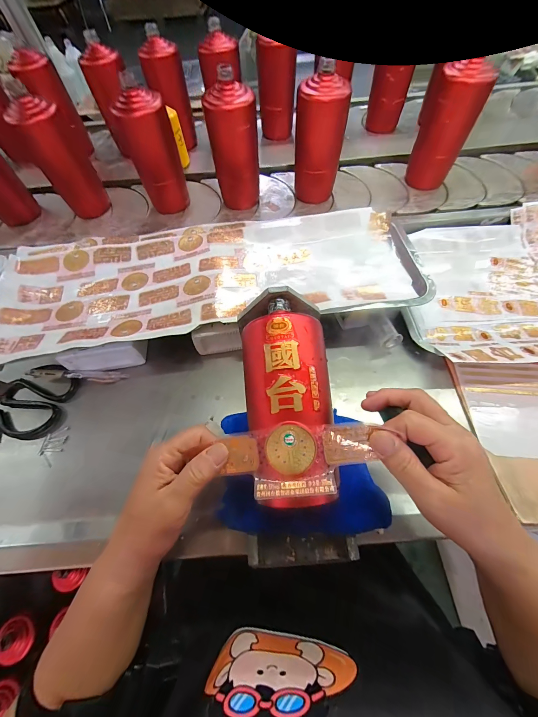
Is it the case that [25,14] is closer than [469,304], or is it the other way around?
[469,304]

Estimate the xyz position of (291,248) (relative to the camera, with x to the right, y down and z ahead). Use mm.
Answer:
(36, -177, 447)

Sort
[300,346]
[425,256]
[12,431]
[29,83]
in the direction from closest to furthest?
1. [300,346]
2. [12,431]
3. [425,256]
4. [29,83]

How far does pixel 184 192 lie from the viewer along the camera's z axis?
0.550 meters

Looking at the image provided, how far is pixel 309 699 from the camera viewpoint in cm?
18.7

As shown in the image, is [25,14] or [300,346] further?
[25,14]

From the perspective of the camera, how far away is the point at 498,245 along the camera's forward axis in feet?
1.590

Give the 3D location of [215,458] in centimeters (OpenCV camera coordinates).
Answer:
(-4.4, 8.1, 22.5)

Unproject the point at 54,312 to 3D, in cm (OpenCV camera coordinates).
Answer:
(-31.8, -6.8, 41.1)

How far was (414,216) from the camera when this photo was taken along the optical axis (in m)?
0.508

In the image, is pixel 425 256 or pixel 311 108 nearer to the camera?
pixel 311 108

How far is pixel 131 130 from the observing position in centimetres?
43.1

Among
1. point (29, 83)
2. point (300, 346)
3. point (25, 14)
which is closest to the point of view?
point (300, 346)

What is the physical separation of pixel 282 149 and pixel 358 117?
226 mm

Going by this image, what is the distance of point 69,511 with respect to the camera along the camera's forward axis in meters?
0.358

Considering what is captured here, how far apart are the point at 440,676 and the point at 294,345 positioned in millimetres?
270

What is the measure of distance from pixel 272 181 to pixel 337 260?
285mm

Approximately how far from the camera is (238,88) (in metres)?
0.419

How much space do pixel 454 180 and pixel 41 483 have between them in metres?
0.860

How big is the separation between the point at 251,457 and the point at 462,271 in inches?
18.75

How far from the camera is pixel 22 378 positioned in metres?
0.399

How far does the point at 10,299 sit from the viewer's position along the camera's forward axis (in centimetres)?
40.5

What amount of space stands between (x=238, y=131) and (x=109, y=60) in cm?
36.9
